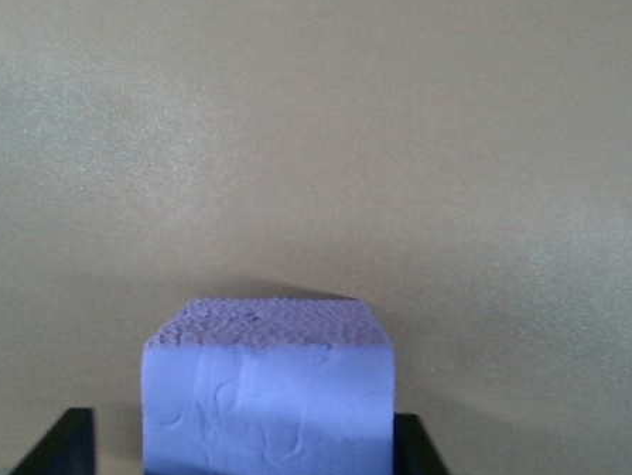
Distance of the spot at x=33, y=328 from camera < 3.6 inches?
no
Measure the spot at x=89, y=318 to the spot at x=628, y=389, straight line. Use inches. Digits only.
7.0
If I'm looking through this camera, how far away is the spot at x=89, y=318 in inches? Digits only.
7.0
